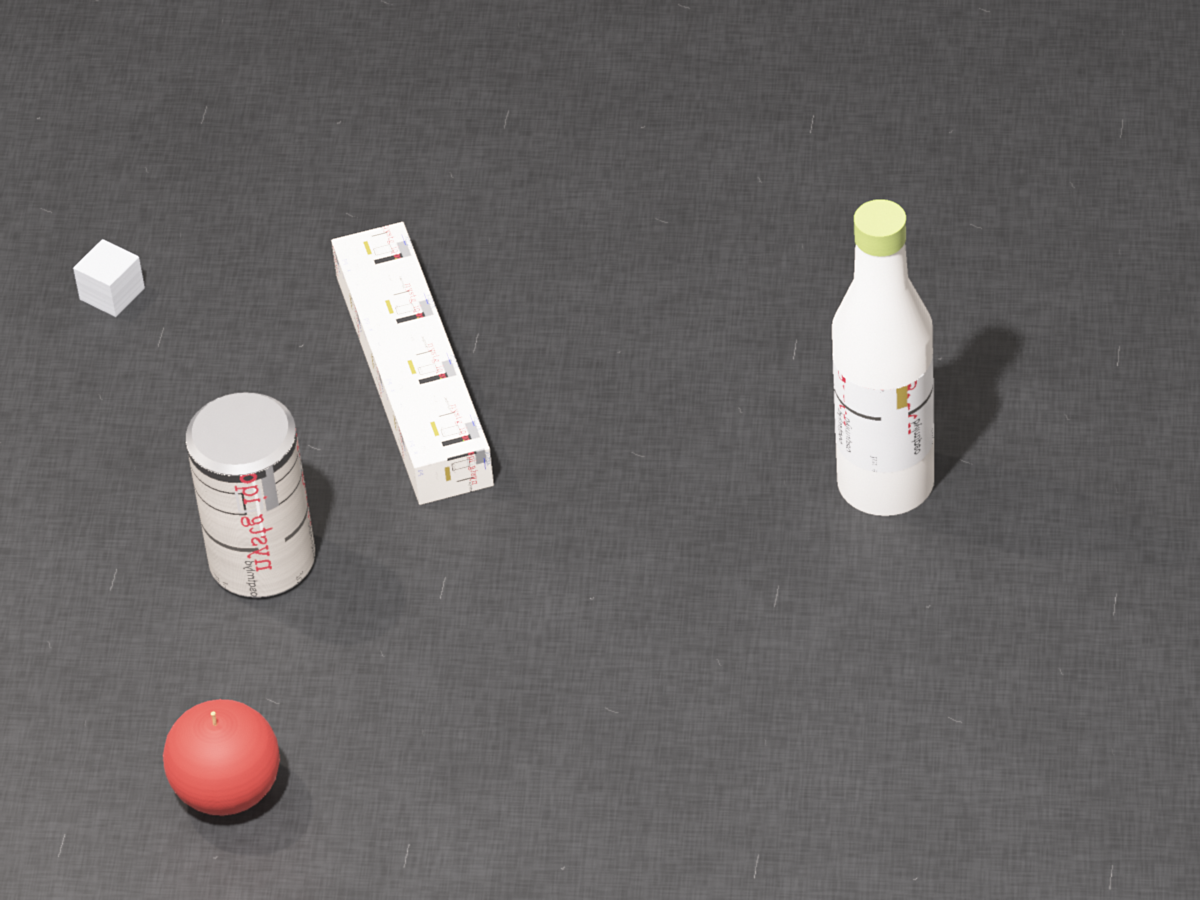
The cube near [109, 278] from the can near [251, 494], distance in m? No need to be exact.
0.3 metres
Would the box near [412, 364] be more than 1.2 metres from the camera in this shot? True or false?
true
What's the distance from my viewpoint to the cube near [109, 278] in m? No need to be exact.
3.1 metres
